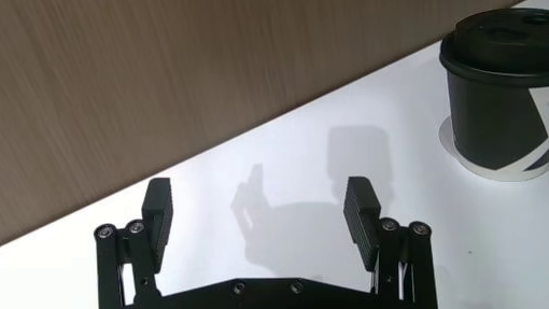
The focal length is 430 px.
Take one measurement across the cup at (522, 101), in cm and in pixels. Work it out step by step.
Real span ≈ 11.2 cm
Edge pixels: (507, 9), (534, 169)
Apparent span = √((534 - 507)² + (169 - 9)²) = 162 px
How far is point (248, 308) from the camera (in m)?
0.12
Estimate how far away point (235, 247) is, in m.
0.29
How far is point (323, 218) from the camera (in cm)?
30.0
